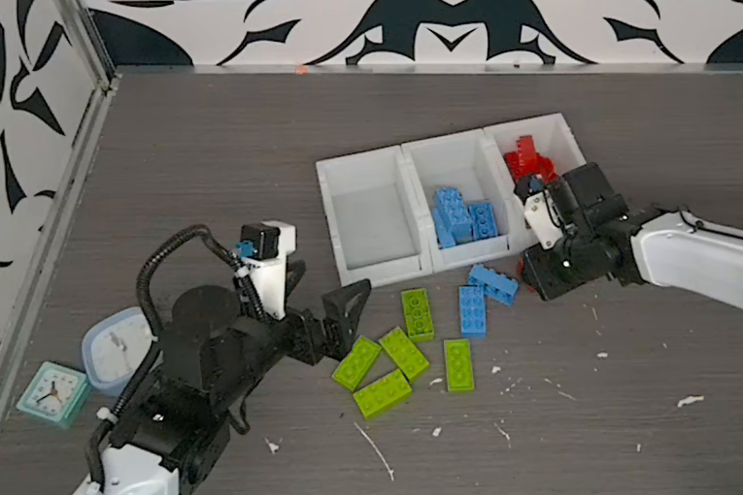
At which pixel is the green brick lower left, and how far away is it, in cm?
(382, 396), 87.3 cm
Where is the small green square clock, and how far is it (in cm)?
(56, 392), 87.1 cm
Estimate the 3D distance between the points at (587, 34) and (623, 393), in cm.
60.1
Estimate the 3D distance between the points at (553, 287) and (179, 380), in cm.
44.2
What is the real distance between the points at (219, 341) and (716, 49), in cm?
99.7
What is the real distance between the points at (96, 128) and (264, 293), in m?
0.638
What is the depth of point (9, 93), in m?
1.019
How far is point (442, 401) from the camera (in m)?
0.886
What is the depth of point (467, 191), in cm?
106.8
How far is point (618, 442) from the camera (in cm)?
85.7
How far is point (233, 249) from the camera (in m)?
0.692
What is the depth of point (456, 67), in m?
1.287
